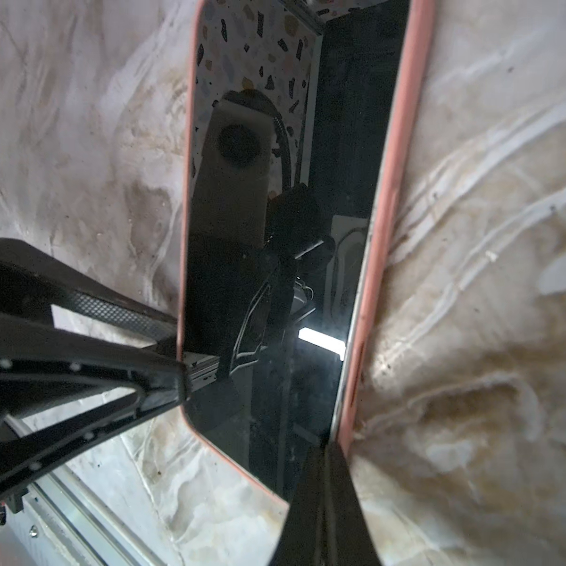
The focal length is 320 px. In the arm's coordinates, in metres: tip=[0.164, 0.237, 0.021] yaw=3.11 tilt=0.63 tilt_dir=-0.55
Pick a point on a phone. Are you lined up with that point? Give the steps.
Phone: at (307, 79)
Where the gripper would land, going straight down: (342, 437)
Gap right in the picture ≈ -0.010 m
Gap up in the picture ≈ 0.103 m
Picture right, in the arm's axes = (cos(yaw), sin(yaw)) = (cos(3.11), sin(3.11)) = (-1.000, 0.032)
Picture up, in the arm's axes = (-sin(yaw), cos(yaw)) = (-0.032, -1.000)
Move = gap right · picture right + gap up · picture up = -0.010 · (-1.000, 0.032) + 0.103 · (-0.032, -1.000) = (0.007, -0.103) m
New position = tip + move = (0.164, 0.237) + (0.007, -0.103) = (0.171, 0.134) m
Distance to move = √(0.007² + (-0.103)²) = 0.103 m
Lined up (within 0.02 m)? 0.103 ≥ 0.02, so no
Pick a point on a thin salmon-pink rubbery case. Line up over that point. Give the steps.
Thin salmon-pink rubbery case: at (420, 22)
Where the gripper would land, going straight down: (342, 437)
Gap right in the picture ≈ 0.021 m
Gap up in the picture ≈ 0.110 m
Picture right, in the arm's axes = (cos(yaw), sin(yaw)) = (cos(3.11), sin(3.11)) = (-1.000, 0.032)
Picture up, in the arm's axes = (-sin(yaw), cos(yaw)) = (-0.032, -1.000)
Move = gap right · picture right + gap up · picture up = 0.021 · (-1.000, 0.032) + 0.110 · (-0.032, -1.000) = (-0.025, -0.109) m
New position = tip + move = (0.164, 0.237) + (-0.025, -0.109) = (0.139, 0.128) m
Distance to move = √((-0.025)² + (-0.109)²) = 0.112 m
Already lined up (within 0.02 m)? 0.112 ≥ 0.02, so no
